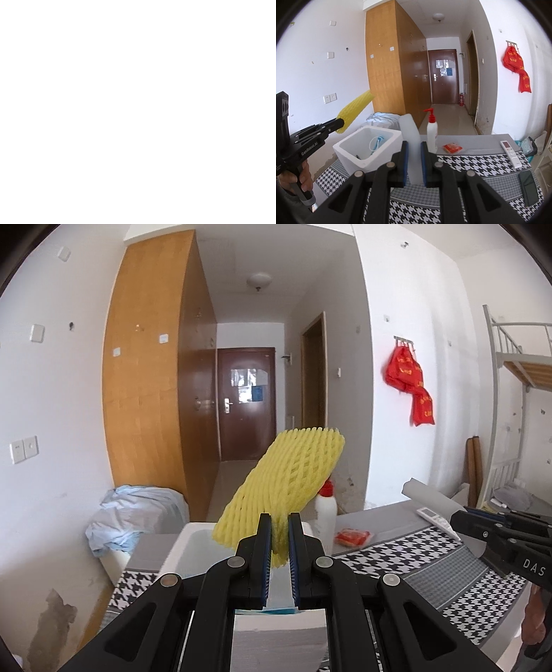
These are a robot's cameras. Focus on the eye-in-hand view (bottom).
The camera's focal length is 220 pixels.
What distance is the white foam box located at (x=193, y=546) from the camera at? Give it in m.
The camera is separated from the white foam box located at (x=193, y=546) by 0.247 m.

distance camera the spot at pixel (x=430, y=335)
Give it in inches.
The range from the camera to the spot at pixel (x=430, y=335) is 52.1 in.

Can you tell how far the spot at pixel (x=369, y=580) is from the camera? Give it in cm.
Seen from the camera, the spot at pixel (x=369, y=580) lies at a depth of 6.7 cm.

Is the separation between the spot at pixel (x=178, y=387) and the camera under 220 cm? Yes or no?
Yes.

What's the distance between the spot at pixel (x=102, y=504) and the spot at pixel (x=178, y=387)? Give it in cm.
A straight line from the spot at pixel (x=102, y=504) to the spot at pixel (x=178, y=387) would be 91.3 cm long.

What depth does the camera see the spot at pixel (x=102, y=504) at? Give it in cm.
The distance between the lens and the spot at pixel (x=102, y=504) is 103.9 cm.

